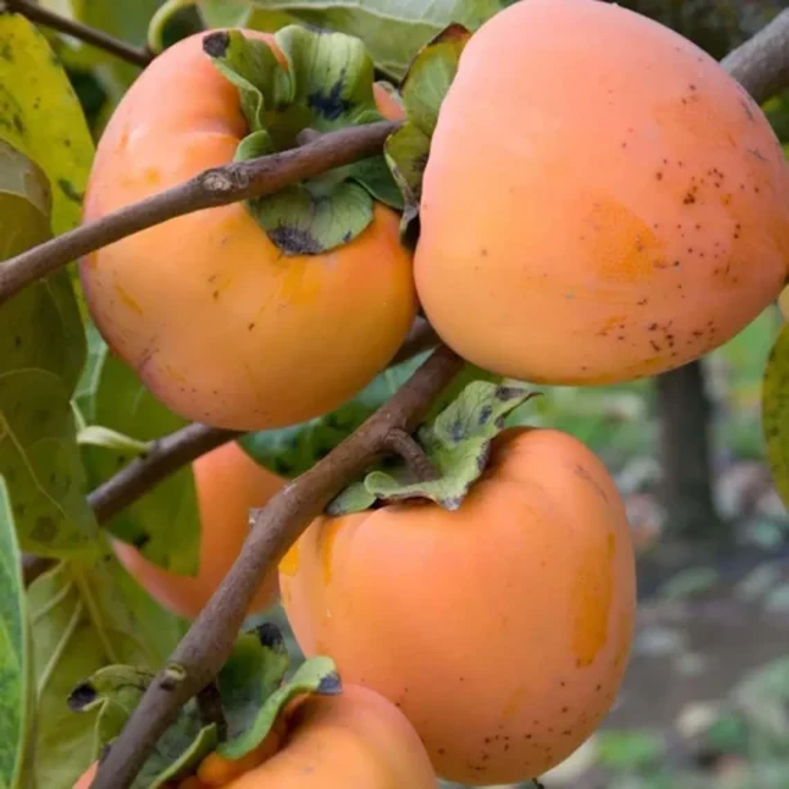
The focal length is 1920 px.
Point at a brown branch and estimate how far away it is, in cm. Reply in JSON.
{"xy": [155, 468], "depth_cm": 45.5}
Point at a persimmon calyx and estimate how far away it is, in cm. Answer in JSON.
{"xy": [237, 701], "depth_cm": 35.7}
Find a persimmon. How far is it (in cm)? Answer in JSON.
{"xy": [230, 266], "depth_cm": 37.0}
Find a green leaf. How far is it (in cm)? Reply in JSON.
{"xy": [343, 421], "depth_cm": 47.1}
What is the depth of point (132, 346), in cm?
38.5
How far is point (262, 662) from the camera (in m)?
0.359
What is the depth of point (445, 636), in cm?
36.0
